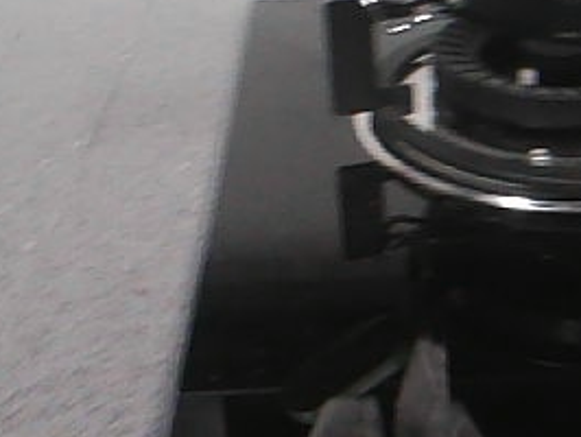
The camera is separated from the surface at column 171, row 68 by fifty-six centimetres.
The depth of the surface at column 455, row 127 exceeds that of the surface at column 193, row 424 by twelve centimetres.
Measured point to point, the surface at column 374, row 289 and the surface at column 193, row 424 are eight centimetres apart.
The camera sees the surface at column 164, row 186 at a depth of forty-six centimetres.
